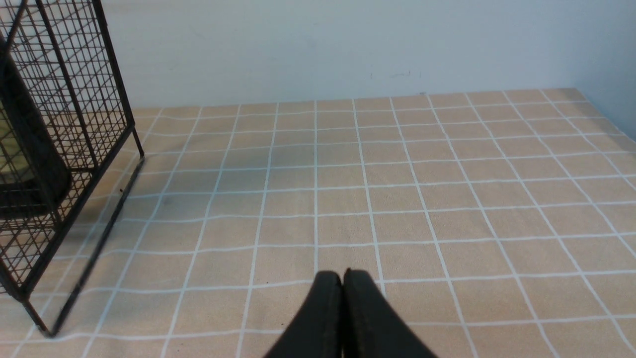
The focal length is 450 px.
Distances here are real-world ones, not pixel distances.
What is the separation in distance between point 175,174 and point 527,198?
1.102 ft

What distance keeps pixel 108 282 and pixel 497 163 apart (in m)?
0.365

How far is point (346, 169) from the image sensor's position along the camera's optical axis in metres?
0.450

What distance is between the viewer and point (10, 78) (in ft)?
0.924

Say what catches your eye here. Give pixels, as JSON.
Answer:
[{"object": "rack", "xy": [64, 99]}]

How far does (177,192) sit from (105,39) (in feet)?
0.499

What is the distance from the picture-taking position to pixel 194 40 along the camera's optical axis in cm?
53.3

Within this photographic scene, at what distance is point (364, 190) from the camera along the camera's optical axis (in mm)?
422

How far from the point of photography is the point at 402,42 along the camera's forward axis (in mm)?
547

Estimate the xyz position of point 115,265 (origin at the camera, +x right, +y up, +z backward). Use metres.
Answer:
(-0.164, -0.061, -0.350)

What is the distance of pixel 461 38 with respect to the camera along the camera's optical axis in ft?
1.796

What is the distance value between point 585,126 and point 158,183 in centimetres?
46.8

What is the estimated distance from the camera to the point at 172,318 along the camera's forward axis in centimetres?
30.7

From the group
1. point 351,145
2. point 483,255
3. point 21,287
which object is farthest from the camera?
point 351,145

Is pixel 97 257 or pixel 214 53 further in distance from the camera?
pixel 214 53

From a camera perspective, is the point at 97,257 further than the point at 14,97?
Yes

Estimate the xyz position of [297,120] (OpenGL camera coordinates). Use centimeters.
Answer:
(-3.6, 8.1, -54.1)

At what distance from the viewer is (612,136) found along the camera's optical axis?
1.615 ft
